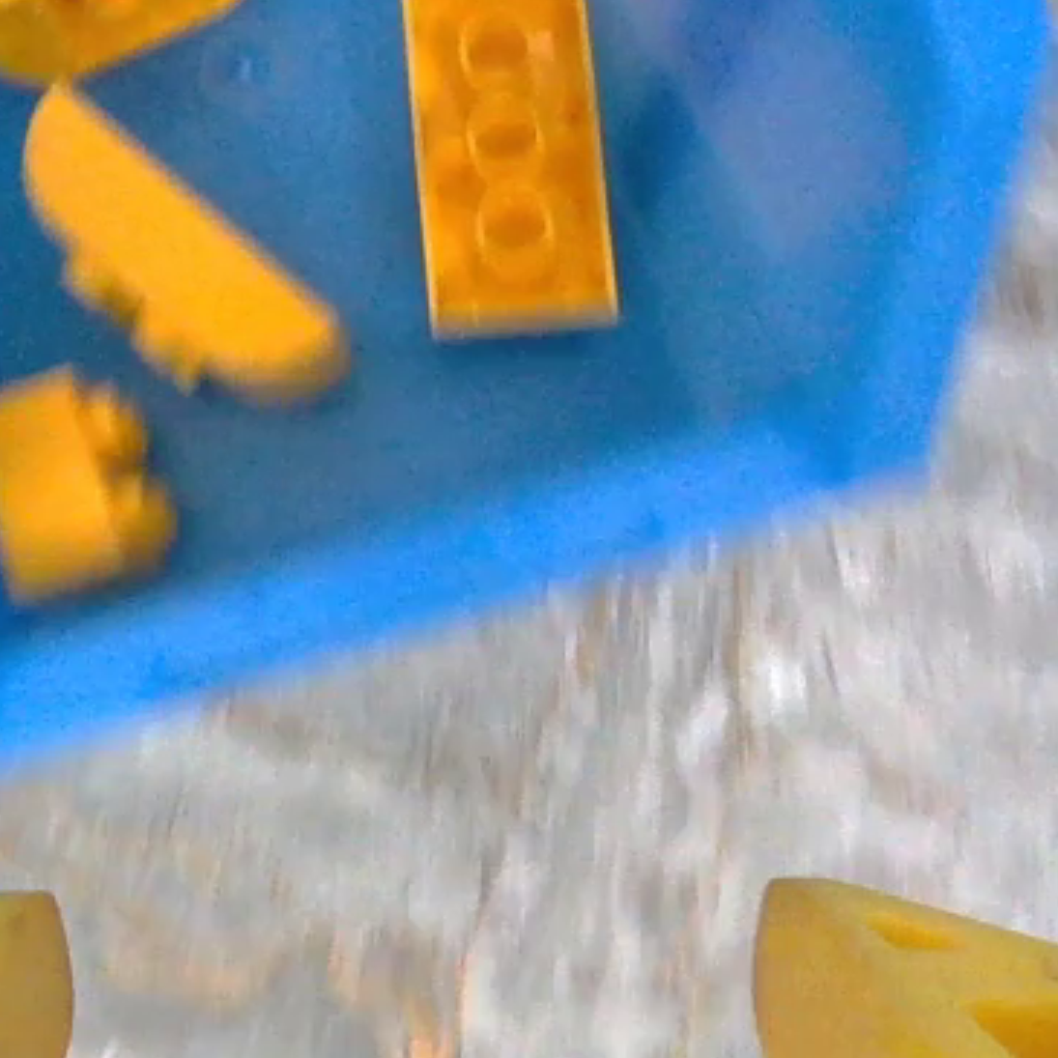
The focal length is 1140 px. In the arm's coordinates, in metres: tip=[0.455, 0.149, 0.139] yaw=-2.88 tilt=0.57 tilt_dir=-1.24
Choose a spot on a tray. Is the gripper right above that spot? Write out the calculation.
Tray: at (424, 555)
Where the gripper would land: (440, 784)
Gap right in the picture ≈ 0.000 m
Gap up in the picture ≈ 0.038 m
Picture right, in the arm's axes = (cos(yaw), sin(yaw)) = (cos(-2.88), sin(-2.88)) = (-0.966, -0.259)
Picture up, in the arm's axes = (-sin(yaw), cos(yaw)) = (0.259, -0.966)
Move = gap right * picture right + gap up * picture up = 0.000 * (-0.966, -0.259) + 0.038 * (0.259, -0.966) = (0.010, -0.037) m
Target = tip + move = (0.455, 0.149) + (0.010, -0.037) = (0.465, 0.112) m
Distance to move = sqrt(0.010^2 + (-0.037)^2) = 0.038 m
Lined up (within 0.02 m)? 0.038 >= 0.02, so no
